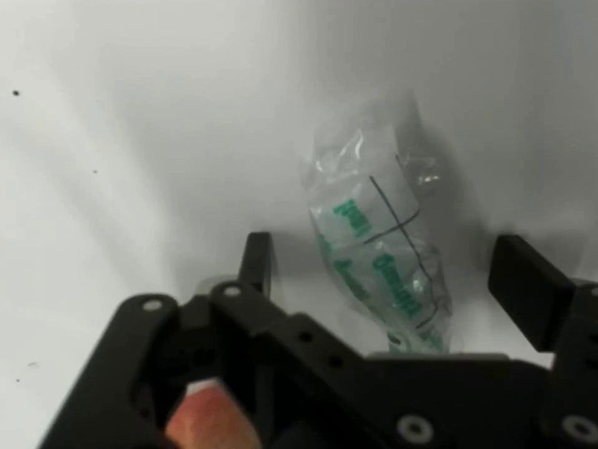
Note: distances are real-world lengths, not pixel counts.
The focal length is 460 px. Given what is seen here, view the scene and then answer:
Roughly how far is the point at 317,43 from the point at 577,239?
0.351ft

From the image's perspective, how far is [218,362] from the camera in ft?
0.384

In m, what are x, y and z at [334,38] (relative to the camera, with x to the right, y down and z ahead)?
(0.009, -0.050, 0.123)

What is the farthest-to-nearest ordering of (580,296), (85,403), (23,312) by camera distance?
(23,312)
(580,296)
(85,403)

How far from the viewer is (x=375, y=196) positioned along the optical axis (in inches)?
5.23

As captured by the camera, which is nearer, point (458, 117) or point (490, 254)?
point (458, 117)

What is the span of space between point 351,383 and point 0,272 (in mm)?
143

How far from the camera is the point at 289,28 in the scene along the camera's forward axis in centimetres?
12.2

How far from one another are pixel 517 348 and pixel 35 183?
18.2cm

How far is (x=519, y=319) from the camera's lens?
143 mm

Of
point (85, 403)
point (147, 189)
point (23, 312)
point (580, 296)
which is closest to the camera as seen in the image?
point (85, 403)

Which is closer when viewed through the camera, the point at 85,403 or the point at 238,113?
the point at 85,403

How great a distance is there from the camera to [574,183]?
5.62 inches

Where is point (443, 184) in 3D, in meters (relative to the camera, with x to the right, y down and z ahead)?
(0.045, -0.013, 0.143)

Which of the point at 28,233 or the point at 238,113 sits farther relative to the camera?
the point at 28,233

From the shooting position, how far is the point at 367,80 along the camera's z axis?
128 millimetres

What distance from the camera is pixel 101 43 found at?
125 mm

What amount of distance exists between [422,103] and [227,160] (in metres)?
0.060

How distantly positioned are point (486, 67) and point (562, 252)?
0.234ft

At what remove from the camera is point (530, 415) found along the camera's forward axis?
0.080 m

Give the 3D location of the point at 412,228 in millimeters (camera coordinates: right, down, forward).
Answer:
(33, 1, 135)

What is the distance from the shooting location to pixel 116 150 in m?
0.139
